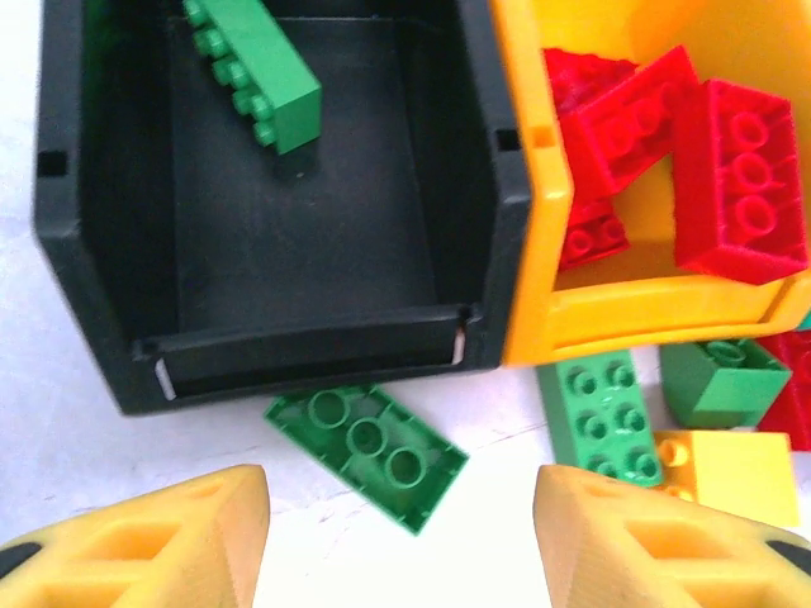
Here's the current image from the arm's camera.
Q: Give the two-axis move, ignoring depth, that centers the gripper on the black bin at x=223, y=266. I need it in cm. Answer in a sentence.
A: It needs 6.7 centimetres left and 0.2 centimetres up.
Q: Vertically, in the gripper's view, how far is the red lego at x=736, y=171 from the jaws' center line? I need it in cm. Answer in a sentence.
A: Move 4.2 centimetres up.
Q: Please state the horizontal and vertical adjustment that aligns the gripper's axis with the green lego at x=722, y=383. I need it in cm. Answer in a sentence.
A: Shift 12.0 centimetres right and 3.4 centimetres down.
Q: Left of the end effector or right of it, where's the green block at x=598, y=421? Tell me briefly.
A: From what I can see, right.
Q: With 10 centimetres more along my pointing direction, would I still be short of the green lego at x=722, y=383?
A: no
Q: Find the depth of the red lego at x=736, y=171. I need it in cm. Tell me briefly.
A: Approximately 15.6 centimetres.
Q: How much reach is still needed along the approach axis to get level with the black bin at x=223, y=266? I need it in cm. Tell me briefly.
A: 11.0 centimetres ahead.
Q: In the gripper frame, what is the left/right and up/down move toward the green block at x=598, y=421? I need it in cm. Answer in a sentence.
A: Shift 7.2 centimetres right and 4.4 centimetres down.
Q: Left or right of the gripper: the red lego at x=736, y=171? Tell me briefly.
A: Right!
